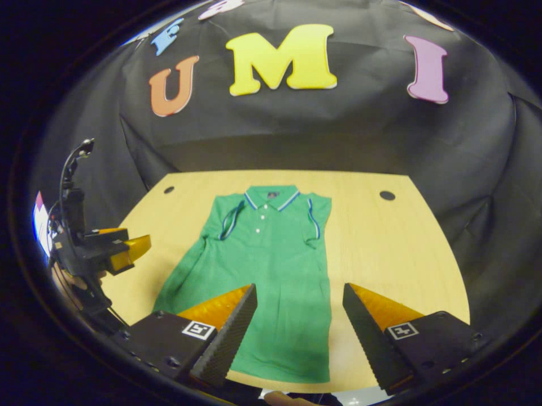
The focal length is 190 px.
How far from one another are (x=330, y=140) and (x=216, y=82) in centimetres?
47.5

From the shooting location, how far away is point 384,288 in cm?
26.6

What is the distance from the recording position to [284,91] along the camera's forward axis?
0.455m

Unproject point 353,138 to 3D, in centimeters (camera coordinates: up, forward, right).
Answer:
(24.1, 50.8, 25.8)

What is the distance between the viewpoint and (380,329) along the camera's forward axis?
0.192 ft

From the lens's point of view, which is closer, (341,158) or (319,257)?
(319,257)

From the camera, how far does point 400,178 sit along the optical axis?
56.3 cm

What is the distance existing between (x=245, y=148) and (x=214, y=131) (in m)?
0.146

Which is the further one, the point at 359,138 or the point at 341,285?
the point at 359,138

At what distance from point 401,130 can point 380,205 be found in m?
0.295

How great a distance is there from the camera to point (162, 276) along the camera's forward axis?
357mm

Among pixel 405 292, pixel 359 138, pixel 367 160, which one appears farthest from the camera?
pixel 367 160

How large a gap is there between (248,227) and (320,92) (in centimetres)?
49.1

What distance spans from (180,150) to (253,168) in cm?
35.8

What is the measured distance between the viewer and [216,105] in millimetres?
537

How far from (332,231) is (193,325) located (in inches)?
15.98

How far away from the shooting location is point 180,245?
0.442 meters

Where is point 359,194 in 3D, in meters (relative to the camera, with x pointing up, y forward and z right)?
(0.031, 0.524, 0.279)

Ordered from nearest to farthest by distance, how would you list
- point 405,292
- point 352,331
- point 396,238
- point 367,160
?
point 352,331
point 405,292
point 396,238
point 367,160

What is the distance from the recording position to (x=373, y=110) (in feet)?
1.338

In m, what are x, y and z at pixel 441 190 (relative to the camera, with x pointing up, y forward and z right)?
(0.064, 0.455, 0.645)

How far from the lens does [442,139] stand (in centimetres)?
35.2

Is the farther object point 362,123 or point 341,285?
point 362,123
